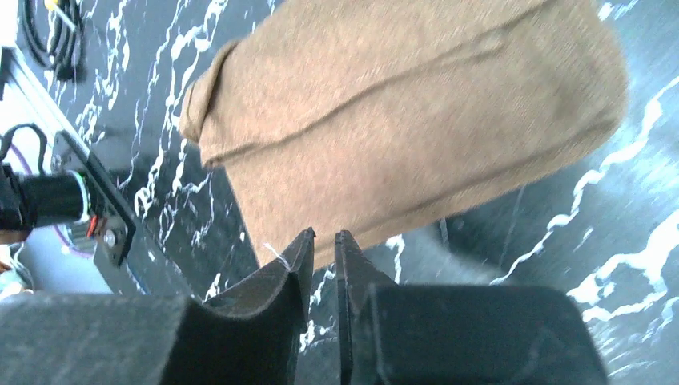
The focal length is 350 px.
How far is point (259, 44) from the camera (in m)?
0.243
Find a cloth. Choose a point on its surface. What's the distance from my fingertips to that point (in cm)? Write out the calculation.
Where the fingertips would meet: at (321, 237), depth ≈ 14.9 cm
Cloth: at (385, 110), depth ≈ 19.9 cm
Forward = object depth - fingertip depth = 19.9 - 14.9 = 5.0 cm
Right of the fingertips ≈ 3.4 cm
Down from the fingertips ≈ -6.7 cm
Distance = √(forward² + right² + down²) = √(5.0² + 3.4² + (-6.7)²) = 9.0 cm
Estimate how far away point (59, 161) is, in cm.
46.1
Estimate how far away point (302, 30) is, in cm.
22.4
